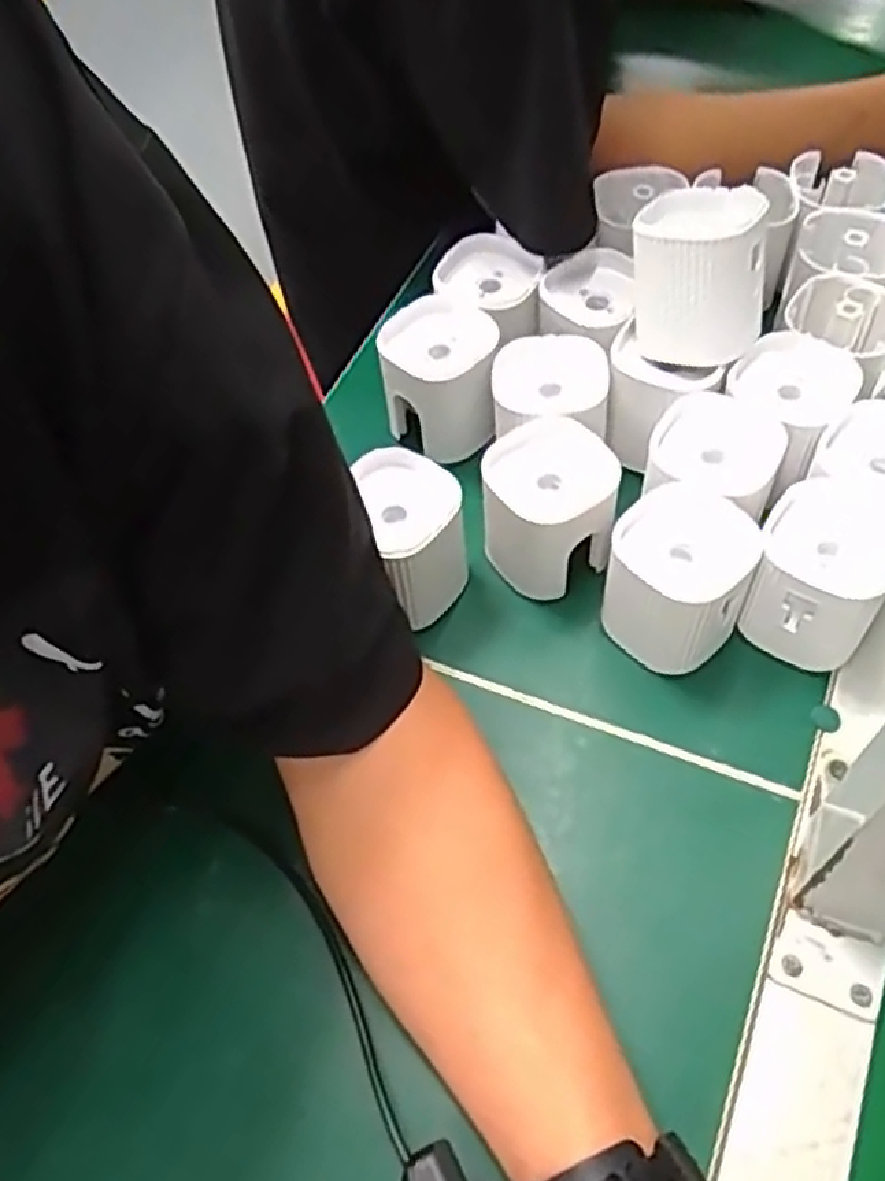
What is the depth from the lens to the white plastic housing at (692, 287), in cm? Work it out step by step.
Edge pixels: (700, 187), (700, 369)
True size across the view ~ 8.4 cm
Size in the image = 369 - 187 = 182 px
Focal length ~ 930 px
Depth = focal length * true size / size in the image = 930 * 8.4 / 182 = 42.9 cm
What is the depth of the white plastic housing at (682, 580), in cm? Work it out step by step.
Edge pixels: (710, 492), (643, 666)
True size across the view ~ 8.1 cm
Size in the image = sqrt((710 - 643)**2 + (666 - 492)**2) = 186 px
Depth = focal length * true size / size in the image = 930 * 8.1 / 186 = 40.5 cm
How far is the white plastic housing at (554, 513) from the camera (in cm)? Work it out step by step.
Edge pixels: (552, 416), (552, 601)
True size across the view ~ 8.5 cm
Size in the image = 601 - 416 = 185 px
Depth = focal length * true size / size in the image = 930 * 8.5 / 185 = 42.7 cm
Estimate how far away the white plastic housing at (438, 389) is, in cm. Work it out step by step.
Edge pixels: (444, 292), (444, 465)
True size across the view ~ 9.0 cm
Size in the image = 465 - 292 = 173 px
Depth = focal length * true size / size in the image = 930 * 9.0 / 173 = 48.4 cm
